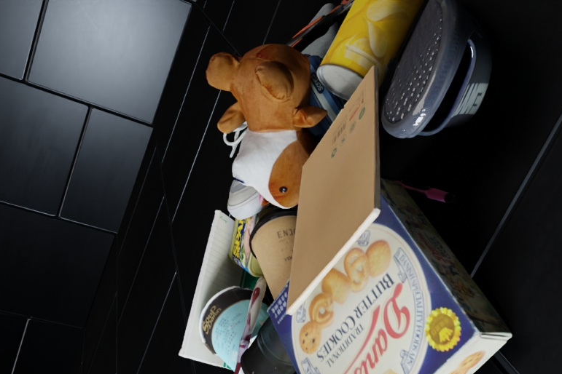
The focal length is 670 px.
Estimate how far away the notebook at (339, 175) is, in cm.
61.5
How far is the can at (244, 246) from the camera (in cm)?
92.8
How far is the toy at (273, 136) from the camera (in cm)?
76.5
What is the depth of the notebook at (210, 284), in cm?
97.7
